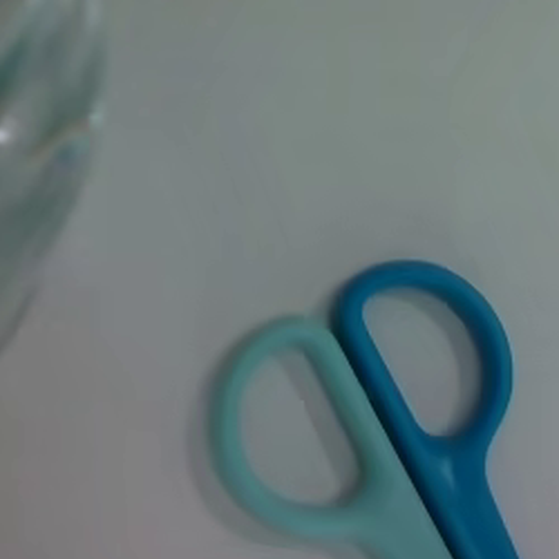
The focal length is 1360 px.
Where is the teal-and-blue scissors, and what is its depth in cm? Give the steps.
Position in the image: (421, 513)
Endpoints: (216, 468), (494, 434)
Span in the image = √((494 − 216)² + (468 − 434)²) = 280 px
Physical span ≈ 4.7 cm
Depth = focal length × physical span ÷ span in the image = 1360 × 4.7 ÷ 280 = 22.8 cm
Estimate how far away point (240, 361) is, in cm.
22.4
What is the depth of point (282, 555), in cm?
21.9
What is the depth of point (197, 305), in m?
0.227
